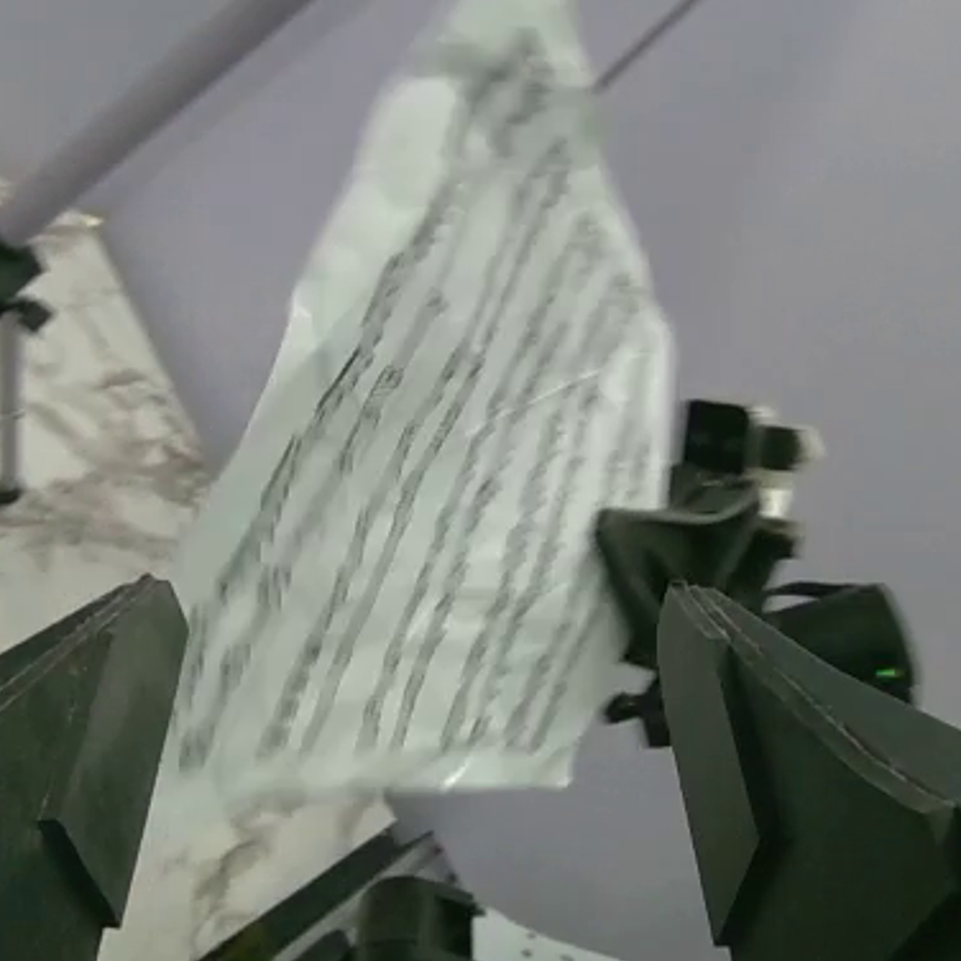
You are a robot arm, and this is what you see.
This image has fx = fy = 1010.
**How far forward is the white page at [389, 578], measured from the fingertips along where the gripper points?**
10.3 centimeters

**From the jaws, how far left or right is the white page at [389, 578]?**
left 1.7 centimeters

